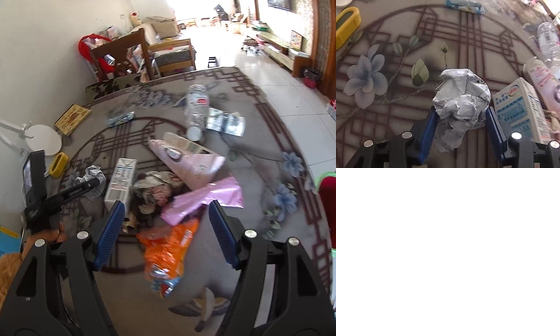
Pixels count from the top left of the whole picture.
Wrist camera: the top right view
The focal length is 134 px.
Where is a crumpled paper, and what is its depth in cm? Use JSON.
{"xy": [461, 103], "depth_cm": 10.3}
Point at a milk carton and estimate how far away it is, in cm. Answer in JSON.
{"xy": [522, 108], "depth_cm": 14.1}
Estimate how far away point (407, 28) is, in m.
0.205
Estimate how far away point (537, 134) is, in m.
0.112
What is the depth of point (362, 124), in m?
0.121
